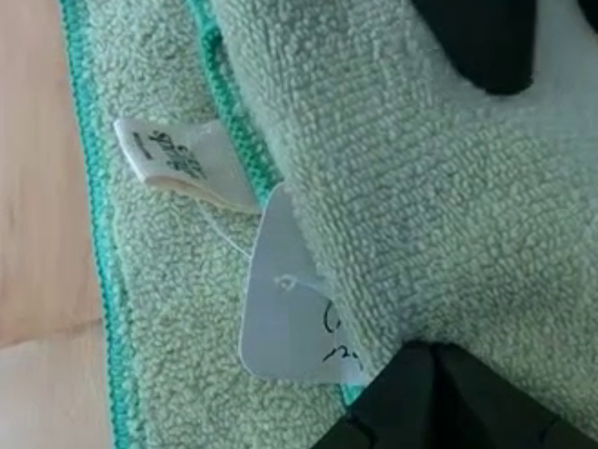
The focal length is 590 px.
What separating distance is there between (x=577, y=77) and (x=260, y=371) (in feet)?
0.267

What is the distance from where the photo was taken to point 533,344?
0.321 ft

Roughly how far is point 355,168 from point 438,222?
0.018 meters

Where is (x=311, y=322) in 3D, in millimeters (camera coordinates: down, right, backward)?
(19, 3, -112)

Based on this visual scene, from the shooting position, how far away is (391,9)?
0.362 ft

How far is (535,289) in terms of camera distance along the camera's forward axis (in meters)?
0.098

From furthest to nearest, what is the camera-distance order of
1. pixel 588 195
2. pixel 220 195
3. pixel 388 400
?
pixel 220 195
pixel 588 195
pixel 388 400

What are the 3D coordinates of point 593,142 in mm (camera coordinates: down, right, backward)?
(-15, 54, -103)

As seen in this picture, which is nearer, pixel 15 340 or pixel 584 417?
pixel 584 417

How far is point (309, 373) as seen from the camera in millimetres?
110

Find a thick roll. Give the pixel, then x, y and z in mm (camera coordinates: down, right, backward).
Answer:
(520, 242), at (3, 39, -99)

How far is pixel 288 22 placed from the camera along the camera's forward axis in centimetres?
11.3

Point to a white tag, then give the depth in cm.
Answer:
[166, 157], 12.2 cm

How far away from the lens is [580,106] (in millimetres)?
105

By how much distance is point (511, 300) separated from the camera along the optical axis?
99mm

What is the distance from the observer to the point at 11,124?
0.133 m

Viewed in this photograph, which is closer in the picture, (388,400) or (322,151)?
(388,400)
